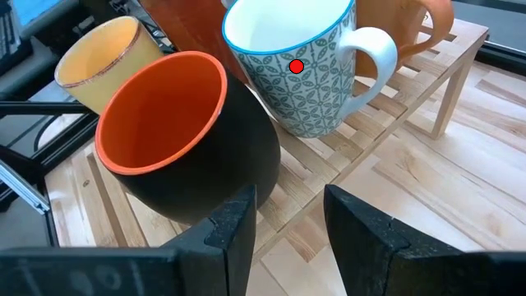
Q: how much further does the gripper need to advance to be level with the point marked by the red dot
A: 2.6 inches
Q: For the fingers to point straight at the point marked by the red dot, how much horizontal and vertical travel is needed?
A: Right 0.3 inches; up 1.8 inches
